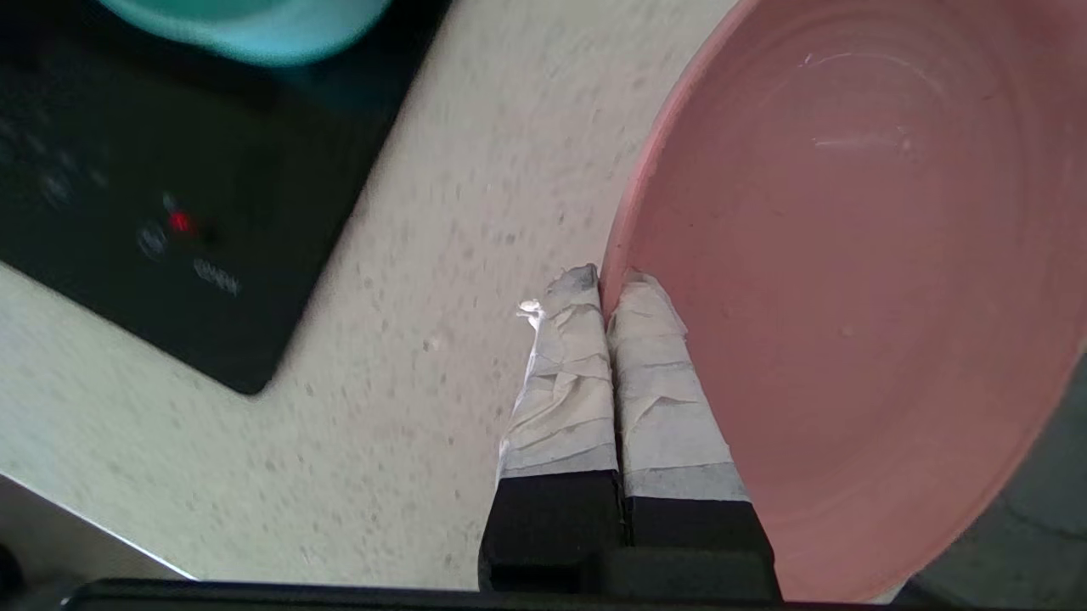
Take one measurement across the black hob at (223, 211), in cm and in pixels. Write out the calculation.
Real size ≈ 14.3 cm
Edge pixels: (223, 58), (223, 383)
Apparent size = 383 − 58 = 325 px
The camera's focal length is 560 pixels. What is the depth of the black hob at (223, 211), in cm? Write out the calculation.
Distance = focal length × real size ÷ apparent size = 560 × 14.3 ÷ 325 = 24.6 cm
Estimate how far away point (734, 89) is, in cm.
14.1
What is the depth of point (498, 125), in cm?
23.6
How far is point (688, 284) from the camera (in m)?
0.156
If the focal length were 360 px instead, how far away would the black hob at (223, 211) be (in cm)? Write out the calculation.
Distance = focal length × real size ÷ apparent size = 360 × 14.3 ÷ 325 = 15.8 cm
